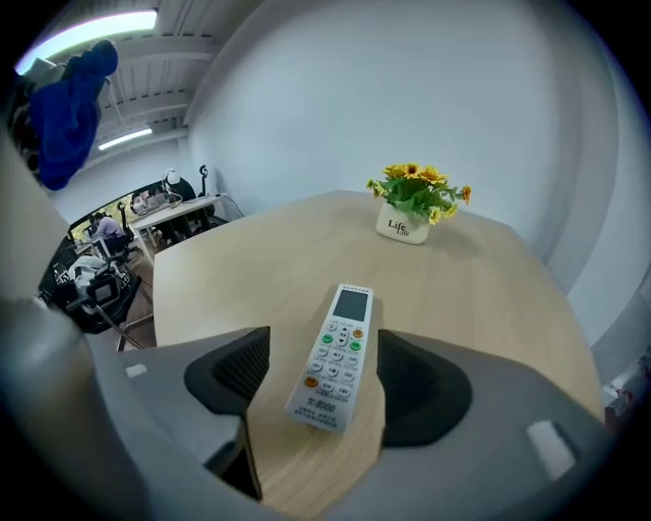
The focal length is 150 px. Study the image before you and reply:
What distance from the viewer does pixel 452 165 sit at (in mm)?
495

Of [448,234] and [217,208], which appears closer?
[448,234]

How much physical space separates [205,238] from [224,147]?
1.926 metres

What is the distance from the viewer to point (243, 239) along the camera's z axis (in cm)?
33.6

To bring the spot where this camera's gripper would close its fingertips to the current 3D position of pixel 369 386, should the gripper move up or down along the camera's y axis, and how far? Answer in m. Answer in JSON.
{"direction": "down", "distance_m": 0.052}

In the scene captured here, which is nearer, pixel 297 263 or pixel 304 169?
pixel 297 263

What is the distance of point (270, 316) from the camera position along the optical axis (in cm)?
16.0

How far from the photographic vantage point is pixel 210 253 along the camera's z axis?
0.936 ft

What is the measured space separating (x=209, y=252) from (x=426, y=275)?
0.428 meters

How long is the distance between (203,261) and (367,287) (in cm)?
31.2

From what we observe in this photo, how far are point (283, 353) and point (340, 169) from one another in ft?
3.041

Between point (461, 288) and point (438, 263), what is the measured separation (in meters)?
0.069

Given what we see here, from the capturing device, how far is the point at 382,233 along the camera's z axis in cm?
34.3

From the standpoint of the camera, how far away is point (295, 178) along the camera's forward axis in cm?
104.6

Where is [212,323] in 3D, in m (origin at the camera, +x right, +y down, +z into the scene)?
(-0.135, 0.078, 0.147)

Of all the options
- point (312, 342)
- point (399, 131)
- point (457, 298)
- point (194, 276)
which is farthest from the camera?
point (399, 131)

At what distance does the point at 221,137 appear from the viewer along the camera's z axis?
1403mm

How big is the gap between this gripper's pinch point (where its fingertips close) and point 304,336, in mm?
45

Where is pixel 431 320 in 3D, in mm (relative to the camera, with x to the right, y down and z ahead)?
(122, 74, 151)

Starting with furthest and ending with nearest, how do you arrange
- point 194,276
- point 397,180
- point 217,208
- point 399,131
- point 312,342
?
1. point 217,208
2. point 399,131
3. point 397,180
4. point 194,276
5. point 312,342

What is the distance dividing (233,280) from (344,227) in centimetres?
28.0

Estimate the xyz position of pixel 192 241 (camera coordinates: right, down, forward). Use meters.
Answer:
(-0.378, -0.042, 0.349)

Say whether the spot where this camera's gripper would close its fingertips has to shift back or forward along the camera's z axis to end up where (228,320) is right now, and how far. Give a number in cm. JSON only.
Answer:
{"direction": "forward", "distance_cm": 4.7}

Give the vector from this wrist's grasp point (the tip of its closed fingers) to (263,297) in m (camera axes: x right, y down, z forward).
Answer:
(-0.075, 0.000, 0.080)

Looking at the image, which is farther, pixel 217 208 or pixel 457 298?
pixel 217 208

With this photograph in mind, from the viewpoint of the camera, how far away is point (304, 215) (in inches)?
18.87

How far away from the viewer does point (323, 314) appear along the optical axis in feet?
0.534
